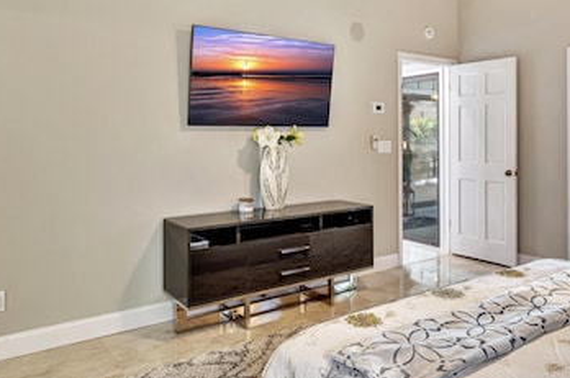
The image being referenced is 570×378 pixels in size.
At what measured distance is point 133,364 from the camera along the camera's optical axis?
3174 mm

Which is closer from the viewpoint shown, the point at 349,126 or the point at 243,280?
the point at 243,280

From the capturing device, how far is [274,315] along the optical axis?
12.5 ft

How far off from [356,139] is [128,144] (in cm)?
198

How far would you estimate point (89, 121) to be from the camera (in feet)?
11.2

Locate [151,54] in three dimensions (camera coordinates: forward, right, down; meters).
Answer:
(3.57, -0.90, -0.93)

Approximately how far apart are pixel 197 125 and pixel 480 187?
9.51 ft

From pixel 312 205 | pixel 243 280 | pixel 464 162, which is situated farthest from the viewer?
pixel 464 162

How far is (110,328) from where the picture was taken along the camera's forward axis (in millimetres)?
3626

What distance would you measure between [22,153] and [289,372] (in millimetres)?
2294

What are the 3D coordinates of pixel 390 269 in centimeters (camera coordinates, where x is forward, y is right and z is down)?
(489, 102, 75)

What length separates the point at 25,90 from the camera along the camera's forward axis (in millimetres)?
3213

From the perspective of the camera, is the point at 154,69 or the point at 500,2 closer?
the point at 154,69

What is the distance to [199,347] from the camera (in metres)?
3.34

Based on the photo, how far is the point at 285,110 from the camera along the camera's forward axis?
4.12m

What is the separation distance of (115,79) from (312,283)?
209cm

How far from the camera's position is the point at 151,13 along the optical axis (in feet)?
11.6

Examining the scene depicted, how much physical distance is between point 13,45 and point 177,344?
6.75 feet

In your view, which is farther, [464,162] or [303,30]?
[464,162]

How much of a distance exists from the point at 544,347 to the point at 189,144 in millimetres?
2782

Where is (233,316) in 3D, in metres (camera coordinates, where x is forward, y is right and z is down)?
(3.77, -0.34, 0.88)

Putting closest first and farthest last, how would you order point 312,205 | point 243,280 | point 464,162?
point 243,280 < point 312,205 < point 464,162

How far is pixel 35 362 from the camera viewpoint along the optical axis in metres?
3.26
